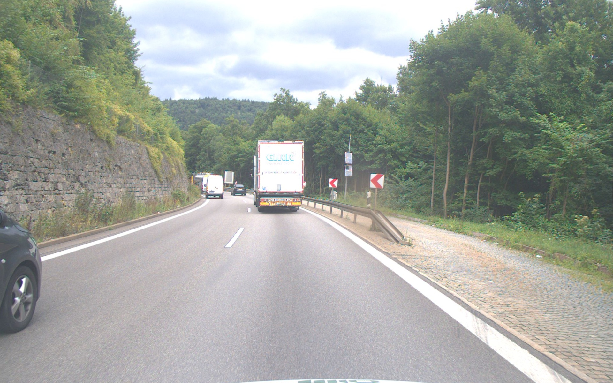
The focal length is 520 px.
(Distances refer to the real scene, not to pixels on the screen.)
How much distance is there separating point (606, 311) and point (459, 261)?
16.1ft

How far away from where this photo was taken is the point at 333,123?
71.3 m

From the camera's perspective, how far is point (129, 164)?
86.9 feet

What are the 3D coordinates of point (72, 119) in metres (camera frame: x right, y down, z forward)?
(-9.30, -2.57, 20.09)

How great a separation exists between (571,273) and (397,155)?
56.0 m

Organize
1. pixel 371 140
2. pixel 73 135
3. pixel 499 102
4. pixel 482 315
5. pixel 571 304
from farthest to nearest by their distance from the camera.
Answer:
pixel 371 140 → pixel 499 102 → pixel 73 135 → pixel 571 304 → pixel 482 315

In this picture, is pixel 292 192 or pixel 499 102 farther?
pixel 499 102

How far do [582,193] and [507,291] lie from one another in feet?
74.6

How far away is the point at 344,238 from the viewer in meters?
15.8

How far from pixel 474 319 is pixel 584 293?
4.29 metres

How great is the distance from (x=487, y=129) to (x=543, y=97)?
12.6 ft

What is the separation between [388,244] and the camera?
14.2 meters

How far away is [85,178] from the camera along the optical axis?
764 inches

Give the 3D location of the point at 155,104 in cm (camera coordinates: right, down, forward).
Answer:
(-1172, -602, 3878)

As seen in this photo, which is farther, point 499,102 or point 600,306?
point 499,102

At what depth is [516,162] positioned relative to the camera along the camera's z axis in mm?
36042

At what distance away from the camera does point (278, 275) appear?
907cm

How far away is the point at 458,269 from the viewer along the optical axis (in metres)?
10.8

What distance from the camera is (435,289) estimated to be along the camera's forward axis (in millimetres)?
7872

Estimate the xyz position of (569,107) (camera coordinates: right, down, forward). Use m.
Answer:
(14.43, -4.32, 28.84)

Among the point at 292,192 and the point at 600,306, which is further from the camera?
the point at 292,192

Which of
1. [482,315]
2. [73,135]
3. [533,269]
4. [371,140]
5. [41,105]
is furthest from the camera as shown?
[371,140]

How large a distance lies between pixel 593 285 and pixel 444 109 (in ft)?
104
